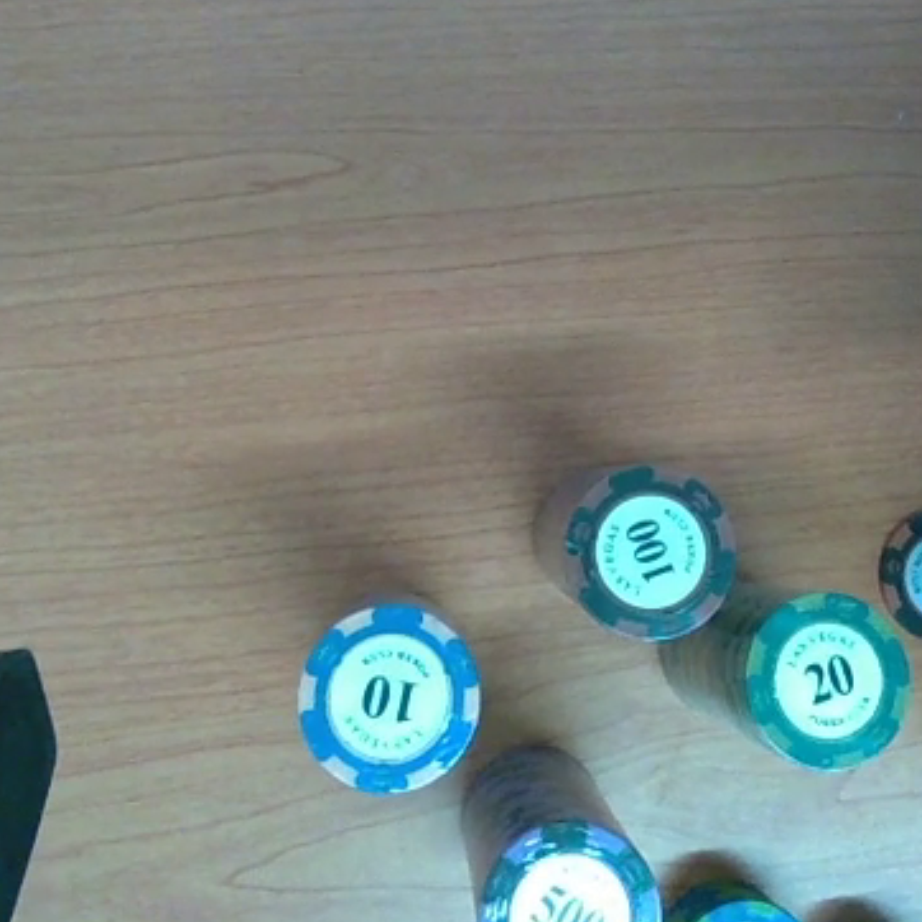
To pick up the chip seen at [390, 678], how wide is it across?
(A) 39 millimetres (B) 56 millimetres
A
